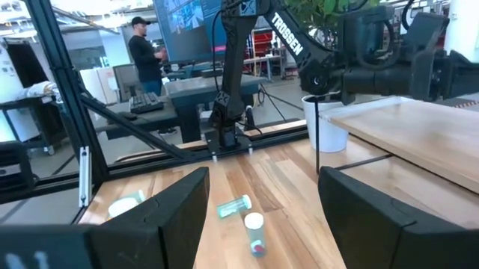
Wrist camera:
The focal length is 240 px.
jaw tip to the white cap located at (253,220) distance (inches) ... 10
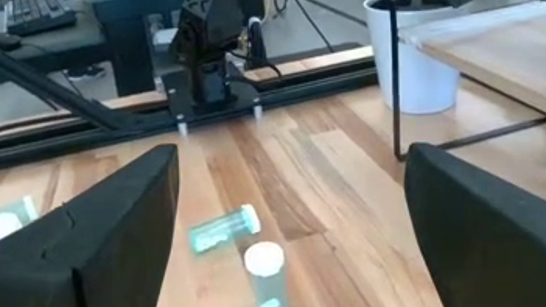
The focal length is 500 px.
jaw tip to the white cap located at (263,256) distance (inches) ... 10
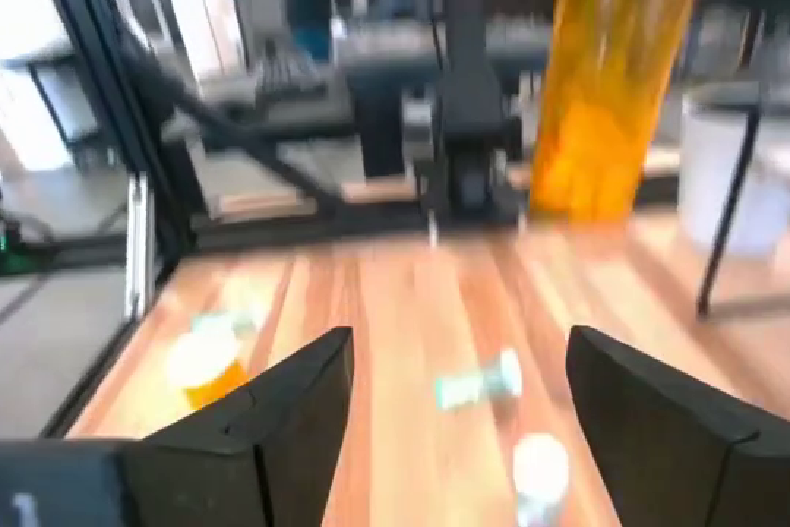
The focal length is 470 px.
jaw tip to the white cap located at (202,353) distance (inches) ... 11
